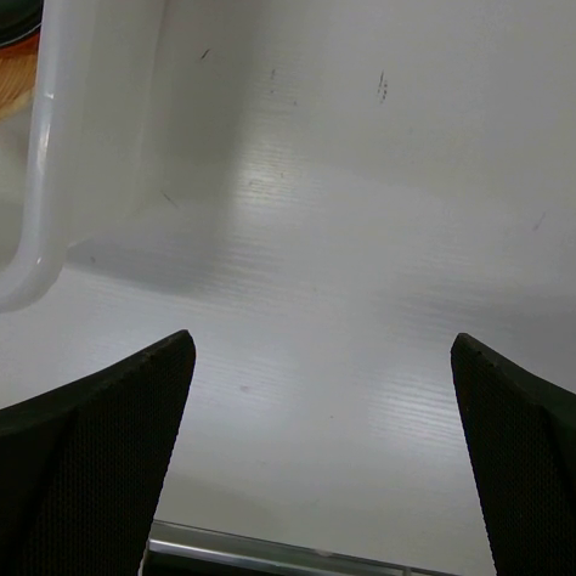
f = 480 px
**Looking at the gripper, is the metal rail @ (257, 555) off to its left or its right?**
left

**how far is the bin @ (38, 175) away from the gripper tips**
143 millimetres

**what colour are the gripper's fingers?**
the gripper's fingers are black.

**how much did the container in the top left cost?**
can't tell from a photo

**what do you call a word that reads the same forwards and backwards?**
a palindrome

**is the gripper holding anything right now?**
no, there's nothing between its fingers.

